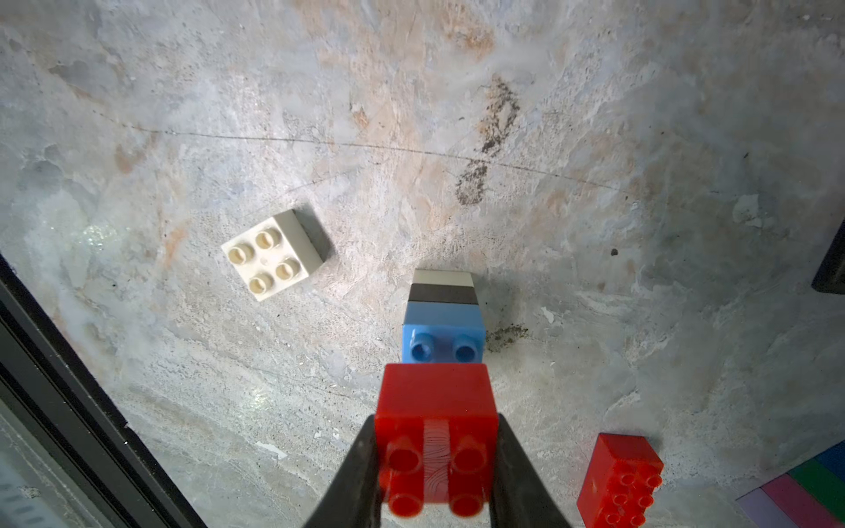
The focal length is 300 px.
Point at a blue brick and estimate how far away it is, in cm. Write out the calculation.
Pixel: (444, 334)
Edge pixels: (402, 332), (485, 332)
Size in the image = 485 - 402 = 83 px
True size ≈ 3.3 cm
Distance from the camera = focal length · true size / size in the image = 300 · 3.3 / 83 = 11.9 cm
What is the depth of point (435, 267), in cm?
16.7
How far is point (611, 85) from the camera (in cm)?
13.8
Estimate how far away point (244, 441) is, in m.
0.205
